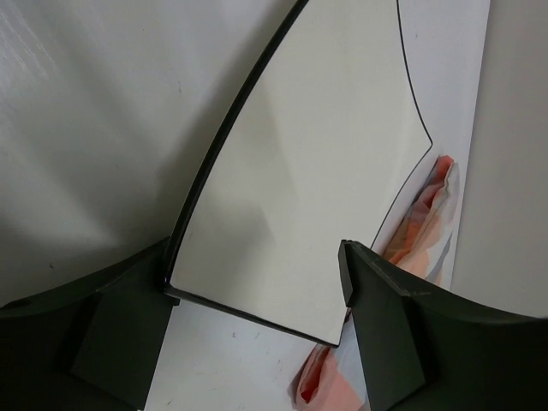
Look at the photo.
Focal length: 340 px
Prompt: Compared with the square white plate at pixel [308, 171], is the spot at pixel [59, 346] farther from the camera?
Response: No

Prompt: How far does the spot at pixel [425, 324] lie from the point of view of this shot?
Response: About 7.0 cm

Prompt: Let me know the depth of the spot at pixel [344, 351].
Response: About 33.5 cm

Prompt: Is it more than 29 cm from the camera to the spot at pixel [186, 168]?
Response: No

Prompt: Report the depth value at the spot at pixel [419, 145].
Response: About 38.3 cm

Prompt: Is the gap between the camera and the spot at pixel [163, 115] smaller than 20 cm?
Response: Yes

